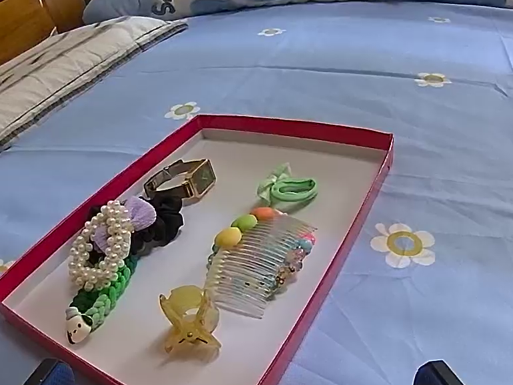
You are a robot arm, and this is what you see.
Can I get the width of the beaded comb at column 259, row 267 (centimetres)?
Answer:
roughly 5.7 cm
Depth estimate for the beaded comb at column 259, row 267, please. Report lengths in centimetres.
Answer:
roughly 25.9 cm
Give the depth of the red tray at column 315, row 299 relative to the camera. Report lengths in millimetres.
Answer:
roughly 222 mm
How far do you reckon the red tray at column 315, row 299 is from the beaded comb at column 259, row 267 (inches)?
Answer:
roughly 1.9 in
